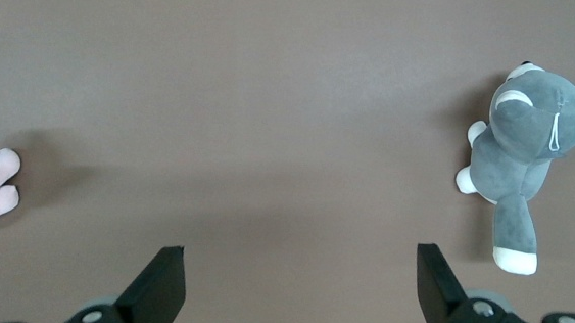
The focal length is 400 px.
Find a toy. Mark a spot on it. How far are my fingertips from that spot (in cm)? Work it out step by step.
Where the fingertips would meet: at (301, 252), depth: about 16.4 cm
Toy: at (8, 157), depth: about 58.1 cm
Ahead = object depth - fingertip depth = 58.1 - 16.4 = 41.7 cm
Right of the fingertips: about -46.2 cm
Down from the fingertips: about 1.4 cm
Distance = sqrt(ahead^2 + right^2 + down^2) = sqrt(41.7^2 + (-46.2)^2 + 1.4^2) = 62.3 cm
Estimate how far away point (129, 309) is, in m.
0.113
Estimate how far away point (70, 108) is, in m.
0.606
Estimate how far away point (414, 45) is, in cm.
61.6
